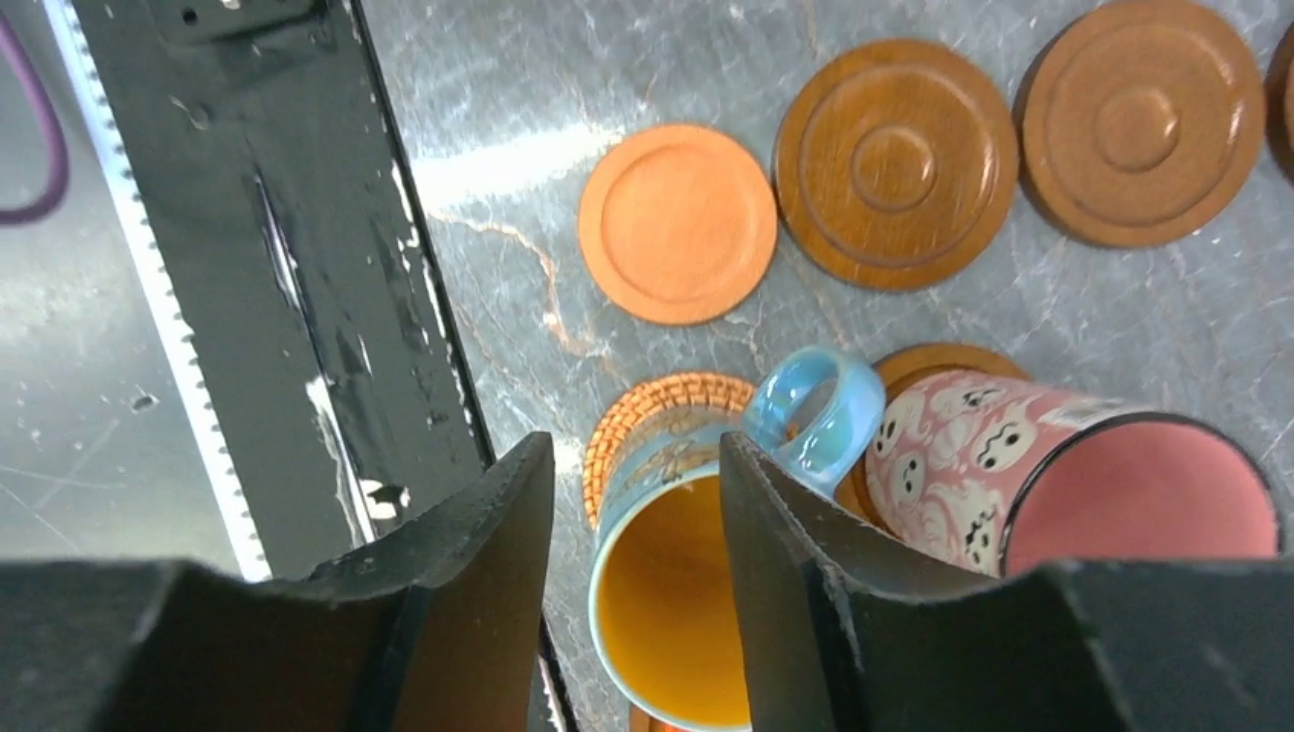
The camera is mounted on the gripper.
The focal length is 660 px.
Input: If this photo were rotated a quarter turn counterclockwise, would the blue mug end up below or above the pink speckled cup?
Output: below
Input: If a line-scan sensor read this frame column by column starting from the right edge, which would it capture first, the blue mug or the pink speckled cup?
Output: the pink speckled cup
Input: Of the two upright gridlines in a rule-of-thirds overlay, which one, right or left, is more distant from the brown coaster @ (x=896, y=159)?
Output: left
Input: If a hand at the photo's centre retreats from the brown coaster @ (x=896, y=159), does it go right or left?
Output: left
